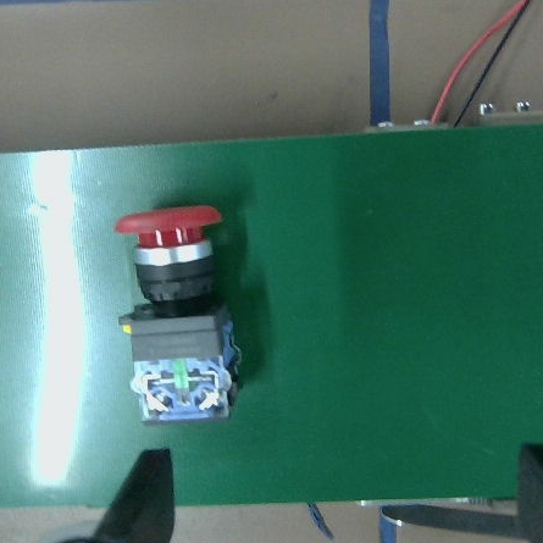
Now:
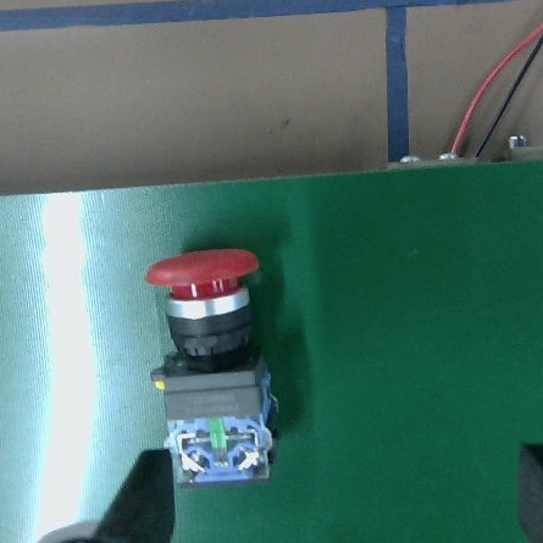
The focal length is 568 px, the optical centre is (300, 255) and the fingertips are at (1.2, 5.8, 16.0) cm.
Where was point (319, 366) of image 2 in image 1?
[282, 320]
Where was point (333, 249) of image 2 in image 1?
[299, 208]
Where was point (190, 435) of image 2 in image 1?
[155, 375]
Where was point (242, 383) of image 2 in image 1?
[203, 327]
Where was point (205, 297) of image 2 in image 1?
[169, 245]
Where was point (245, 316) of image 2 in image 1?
[208, 266]
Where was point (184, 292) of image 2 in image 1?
[150, 240]
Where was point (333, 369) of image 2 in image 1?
[295, 321]
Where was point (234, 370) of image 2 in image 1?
[197, 315]
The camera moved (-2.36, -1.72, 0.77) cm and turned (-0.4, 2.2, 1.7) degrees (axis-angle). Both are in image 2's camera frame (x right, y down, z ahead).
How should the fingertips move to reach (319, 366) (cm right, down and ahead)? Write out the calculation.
Match in image 1: (282, 320)
Lens distortion: small
Corrected for the turn = (282, 320) rotated by (0.4, -2.2, -1.7) degrees = (262, 317)
Parallax in x = 262 − 319 = -57 px
Pixels from centre = 262 − 300 = -38 px
Depth = (focal length × move right − pixels from centre × move ahead) ÷ parallax = (568 × (-2.36) − (-38) × 0.77) ÷ (-57) = (-1340.48 − (-29.26)) ÷ (-57) = -1311.22 ÷ (-57) = 23.0 cm
Right of the camera = (x − centre x) × depth ÷ focal length = (319 − 300) × 23.0 ÷ 568 = 0.8 cm
Down from the camera = (y − centre y) × depth ÷ focal length = (366 − 255) × 23.0 ÷ 568 = 4.5 cm
From the fingertips = (right, down, depth) − fingertips = (0.8, 4.5, 23.0) − (1.2, 5.8, 16.0) = (-0.4, -1.3, 7.0) cm
Would closing now pinch that exact spot? no
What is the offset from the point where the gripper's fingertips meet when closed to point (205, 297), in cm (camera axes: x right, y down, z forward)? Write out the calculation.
Match in image 1: (169, 245)
Lens distortion: small
Corrected for the turn = (169, 245) rotated by (0.4, -2.2, -1.7) degrees = (145, 245)
Parallax in x = 145 − 205 = -60 px
Pixels from centre = 145 − 300 = -155 px
Depth = (focal length × move right − pixels from centre × move ahead) ÷ parallax = (568 × (-2.36) − (-155) × 0.77) ÷ (-60) = (-1340.48 − (-119.35)) ÷ (-60) = -1221.13 ÷ (-60) = 20.4 cm
Right of the camera = (x − centre x) × depth ÷ focal length = (205 − 300) × 20.4 ÷ 568 = -3.4 cm
Down from the camera = (y − centre y) × depth ÷ focal length = (297 − 255) × 20.4 ÷ 568 = 1.5 cm
From the fingertips = (right, down, depth) − fingertips = (-3.4, 1.5, 20.4) − (1.2, 5.8, 16.0) = (-4.6, -4.3, 4.4) cm
Would closing now pinch that exact spot? no
